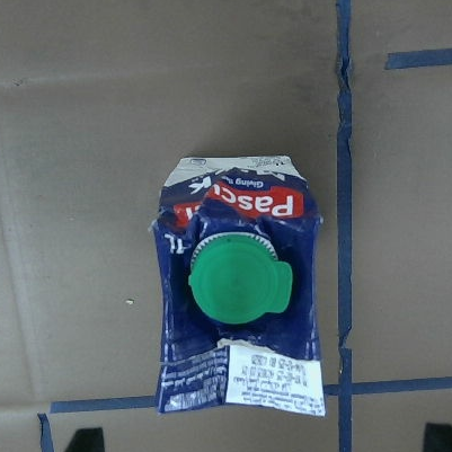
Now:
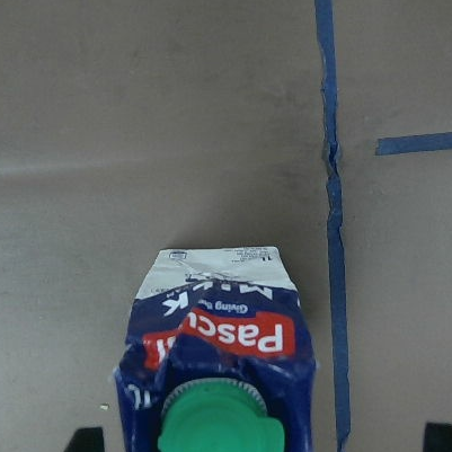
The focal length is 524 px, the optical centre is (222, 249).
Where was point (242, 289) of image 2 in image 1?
[259, 172]
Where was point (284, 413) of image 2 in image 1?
[292, 259]
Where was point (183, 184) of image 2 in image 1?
[203, 95]
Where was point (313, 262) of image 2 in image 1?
[323, 171]
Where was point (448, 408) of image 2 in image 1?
[441, 309]
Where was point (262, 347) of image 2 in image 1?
[275, 213]
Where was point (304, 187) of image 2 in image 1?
[317, 100]
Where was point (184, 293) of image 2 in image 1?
[207, 177]
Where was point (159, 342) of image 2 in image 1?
[188, 209]
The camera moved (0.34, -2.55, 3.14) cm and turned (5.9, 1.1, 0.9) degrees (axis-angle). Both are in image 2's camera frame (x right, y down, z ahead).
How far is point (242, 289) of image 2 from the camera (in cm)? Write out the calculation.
Match in image 1: (259, 172)
Lens distortion: small
Without the rotation = (259, 172) rotated by (-5.9, -1.1, -0.9) degrees = (248, 226)
Disparity in y = 226 − 289 = -63 px
Pixels from centre = 226 − 249 = -23 px
Depth = (focal length × move down − pixels from centre × move ahead) / disparity = (524 × (-2.55) − (-23) × 3.14) / (-63) = (-1336.2 − (-72.22)) / (-63) = -1263.98 / (-63) = 20.1 cm
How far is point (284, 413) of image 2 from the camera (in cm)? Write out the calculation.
Match in image 1: (292, 259)
Lens distortion: small
Without the rotation = (292, 259) rotated by (-5.9, -1.1, -0.9) degrees = (283, 312)
Disparity in y = 312 − 413 = -101 px
Pixels from centre = 312 − 249 = 63 px
Depth = (focal length × move down − pixels from centre × move ahead) / disparity = (524 × (-2.55) − 63 × 3.14) / (-101) = (-1336.2 − 197.82) / (-101) = -1534.02 / (-101) = 15.2 cm
